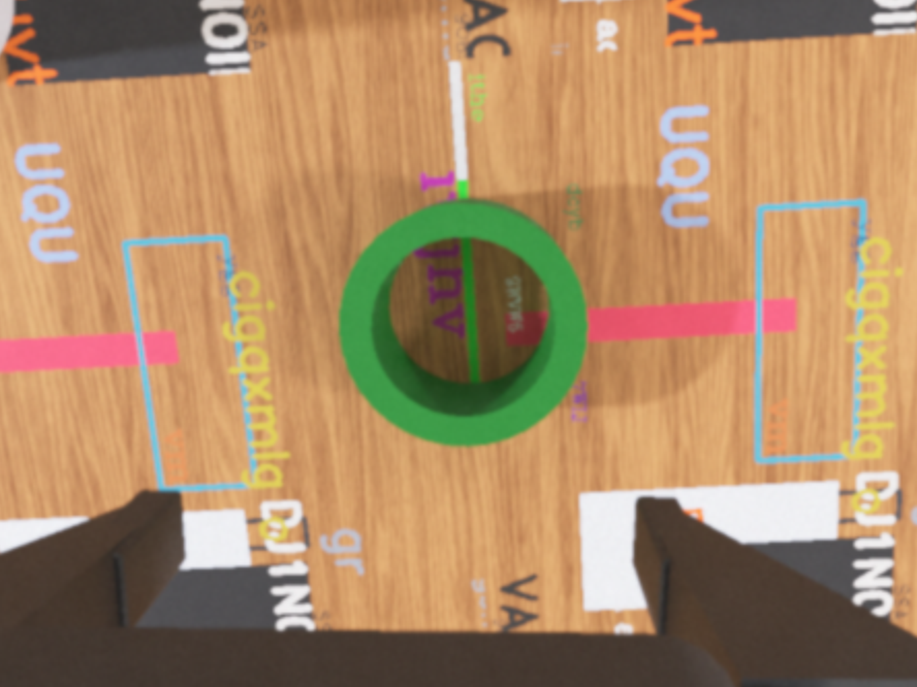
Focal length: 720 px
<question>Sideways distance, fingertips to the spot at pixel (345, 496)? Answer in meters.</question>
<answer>My estimate is 0.057 meters left.</answer>
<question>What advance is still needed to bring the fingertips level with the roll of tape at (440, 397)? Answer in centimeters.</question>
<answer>Roughly 17.4 centimeters.</answer>
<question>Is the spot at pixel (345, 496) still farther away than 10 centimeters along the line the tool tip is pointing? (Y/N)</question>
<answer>Y</answer>
